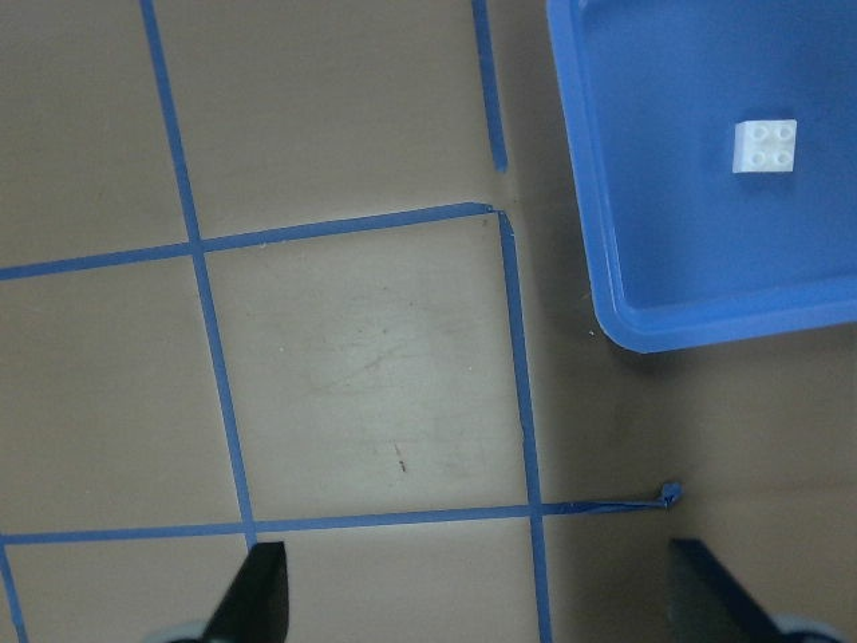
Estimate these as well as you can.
Tell me whether the blue tray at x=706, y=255 sits left of the fingers. Reply YES or NO.

NO

up or down in the picture so the gripper points at the white block
Use a full sentence.

For the fingers to point right at the white block, the wrist-cam view says move up.

How far ahead, along the approach direction, is the white block from the gripper fingers (metres)? Round it. Use a full sentence.

Counting only the direction the gripper points, the white block is ahead of the jaw tips by 0.27 metres.

How much approach distance remains between the fingertips and the blue tray (metres)? Round it. Use a full sentence.

Along the tool axis, the blue tray sits beyond the tool tip by 0.29 metres.

